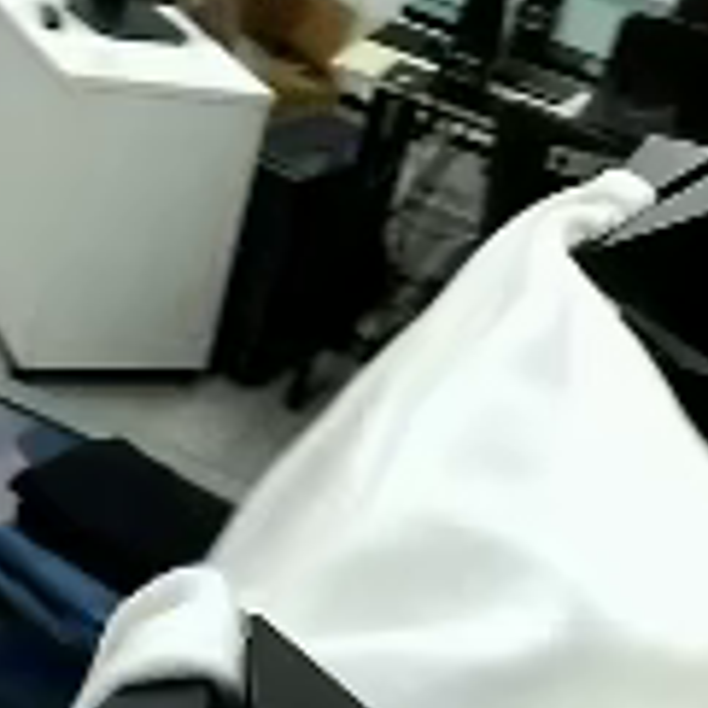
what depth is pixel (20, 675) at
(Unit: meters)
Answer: Roughly 0.976 meters.
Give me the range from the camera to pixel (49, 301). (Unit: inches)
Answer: About 86.4 inches from the camera.
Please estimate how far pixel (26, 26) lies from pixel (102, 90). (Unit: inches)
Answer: Approximately 6.5 inches.
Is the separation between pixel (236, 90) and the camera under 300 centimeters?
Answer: Yes
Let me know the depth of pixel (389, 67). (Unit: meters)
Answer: That's 2.356 meters.
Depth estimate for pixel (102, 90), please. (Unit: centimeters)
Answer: Pixel (102, 90) sits about 202.6 centimeters away.
